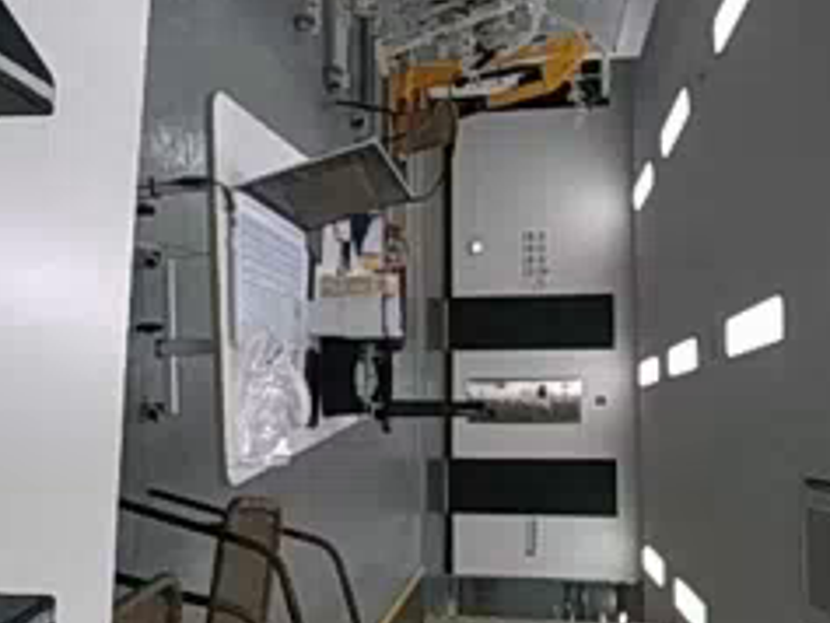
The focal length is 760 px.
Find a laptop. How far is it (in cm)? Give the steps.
Pixel: (344, 187)
Edges: (275, 209), (398, 168)
Size in the image = sqrt((398 - 275)^2 + (209 - 168)^2) = 130 px
Physical size ≈ 21.9 cm
Depth = focal length * physical size / size in the image = 760 * 21.9 / 130 = 128.0 cm
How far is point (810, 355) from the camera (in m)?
4.15
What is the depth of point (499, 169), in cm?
999.3
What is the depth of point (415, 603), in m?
7.80
